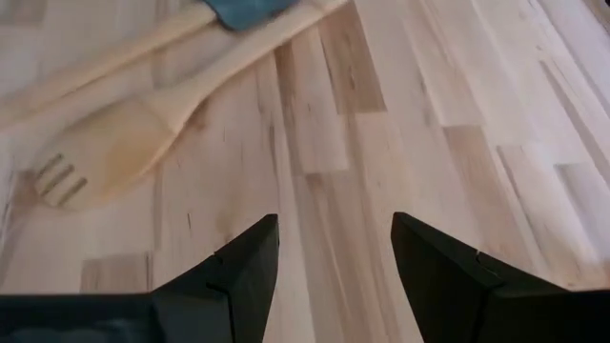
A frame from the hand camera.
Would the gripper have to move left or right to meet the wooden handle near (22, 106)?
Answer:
left
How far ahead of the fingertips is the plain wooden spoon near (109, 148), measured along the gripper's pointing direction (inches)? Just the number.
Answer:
3.9
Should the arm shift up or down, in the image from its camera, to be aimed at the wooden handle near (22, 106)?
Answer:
up
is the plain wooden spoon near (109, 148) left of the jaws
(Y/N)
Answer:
Y.
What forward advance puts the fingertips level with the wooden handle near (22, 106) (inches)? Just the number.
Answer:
4.8
